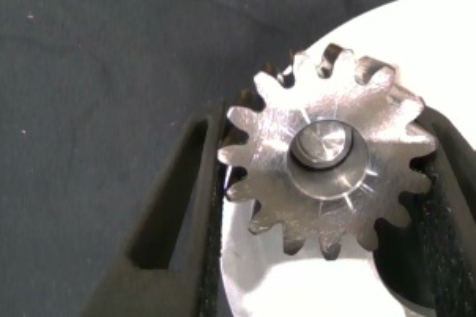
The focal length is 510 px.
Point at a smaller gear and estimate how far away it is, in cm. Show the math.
Position in the image: (290, 190)
Opposite edges: (255, 210), (407, 90)
Size in the image = sqrt((407 - 255)^2 + (210 - 90)^2) = 194 px
True size: about 3.9 cm
Depth = focal length * true size / size in the image = 510 * 3.9 / 194 = 10.3 cm
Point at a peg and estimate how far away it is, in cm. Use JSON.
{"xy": [322, 145], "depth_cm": 11.3}
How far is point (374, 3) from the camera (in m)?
0.147
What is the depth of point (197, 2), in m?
0.146
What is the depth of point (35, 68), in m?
0.148
